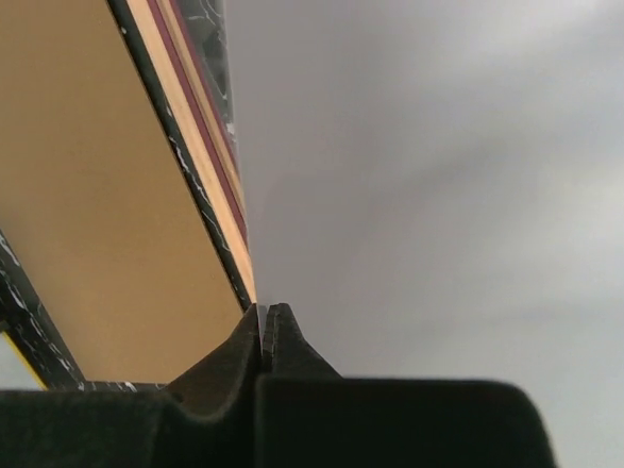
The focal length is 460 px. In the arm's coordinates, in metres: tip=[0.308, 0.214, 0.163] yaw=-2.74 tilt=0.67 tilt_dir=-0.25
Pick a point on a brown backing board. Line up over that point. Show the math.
Brown backing board: at (20, 66)
Where the gripper would land: (401, 199)
Gap right in the image ≈ -0.334 m
Gap up in the image ≈ 0.051 m
Image right, in the arm's axes = (cos(yaw), sin(yaw)) = (cos(-2.74), sin(-2.74)) = (-0.920, -0.391)
Image up, in the arm's axes = (-sin(yaw), cos(yaw)) = (0.391, -0.920)
Move = gap right * image right + gap up * image up = -0.334 * (-0.920, -0.391) + 0.051 * (0.391, -0.920) = (0.327, 0.084) m
New position = tip + move = (0.308, 0.214) + (0.327, 0.084) = (0.635, 0.298) m
Distance to move = sqrt(0.327^2 + 0.084^2) = 0.338 m
Lined up already (within 0.02 m)? 0.338 >= 0.02, so no
